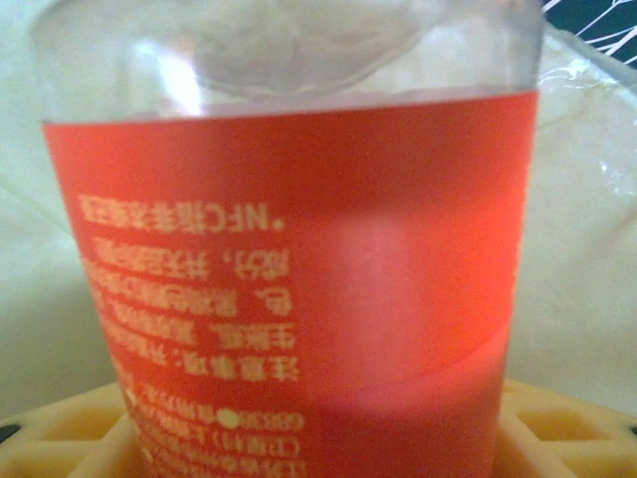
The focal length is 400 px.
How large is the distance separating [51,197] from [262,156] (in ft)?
0.462

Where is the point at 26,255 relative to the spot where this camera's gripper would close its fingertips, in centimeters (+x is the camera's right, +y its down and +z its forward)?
(-11.7, -2.9, 6.1)

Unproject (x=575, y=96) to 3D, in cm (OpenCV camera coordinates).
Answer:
(5.3, -3.0, 8.0)

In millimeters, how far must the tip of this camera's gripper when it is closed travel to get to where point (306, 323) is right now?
52

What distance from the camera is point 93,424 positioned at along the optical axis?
0.072 meters

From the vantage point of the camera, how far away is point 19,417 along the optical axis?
0.067m

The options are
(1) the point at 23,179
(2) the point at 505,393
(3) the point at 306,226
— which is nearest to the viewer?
(3) the point at 306,226

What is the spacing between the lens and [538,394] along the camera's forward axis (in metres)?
0.074

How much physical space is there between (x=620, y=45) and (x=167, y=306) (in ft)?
1.055

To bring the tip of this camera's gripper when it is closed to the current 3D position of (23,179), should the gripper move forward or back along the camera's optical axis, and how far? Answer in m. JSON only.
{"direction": "forward", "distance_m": 0.043}

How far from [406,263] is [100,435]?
0.216ft

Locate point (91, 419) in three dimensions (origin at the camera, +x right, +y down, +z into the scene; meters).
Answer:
(-0.041, 0.033, 0.071)

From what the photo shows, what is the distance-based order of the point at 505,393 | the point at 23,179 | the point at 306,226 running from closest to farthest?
1. the point at 306,226
2. the point at 505,393
3. the point at 23,179

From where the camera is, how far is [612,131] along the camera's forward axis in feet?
0.259

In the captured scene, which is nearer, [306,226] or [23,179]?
[306,226]

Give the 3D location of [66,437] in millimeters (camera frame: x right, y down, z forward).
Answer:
(-43, 34, 67)

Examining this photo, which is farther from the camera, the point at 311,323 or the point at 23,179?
the point at 23,179

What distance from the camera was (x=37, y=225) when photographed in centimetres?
15.3

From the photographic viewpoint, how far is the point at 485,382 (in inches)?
2.40

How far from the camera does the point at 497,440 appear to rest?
6.5 centimetres

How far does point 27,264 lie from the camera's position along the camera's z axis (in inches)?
6.17

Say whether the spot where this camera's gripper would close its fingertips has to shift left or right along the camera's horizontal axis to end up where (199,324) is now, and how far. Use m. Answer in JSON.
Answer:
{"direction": "left", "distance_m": 0.016}

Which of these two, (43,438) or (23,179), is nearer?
(43,438)

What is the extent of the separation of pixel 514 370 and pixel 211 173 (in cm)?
11.5

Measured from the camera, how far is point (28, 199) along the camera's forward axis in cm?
14.4
